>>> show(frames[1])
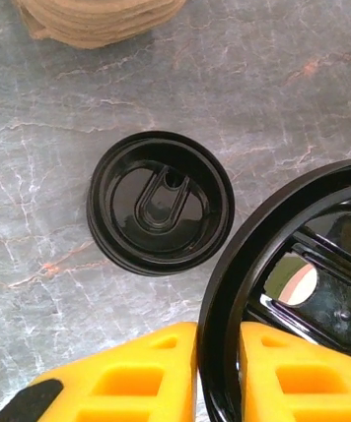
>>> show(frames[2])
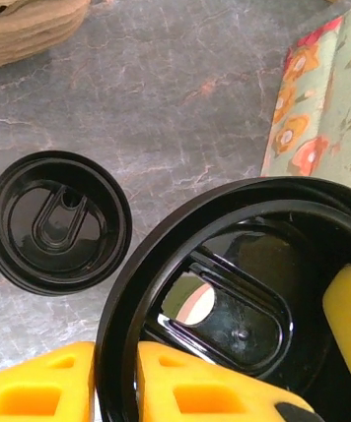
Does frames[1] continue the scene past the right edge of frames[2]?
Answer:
no
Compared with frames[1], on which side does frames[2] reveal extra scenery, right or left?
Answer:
right
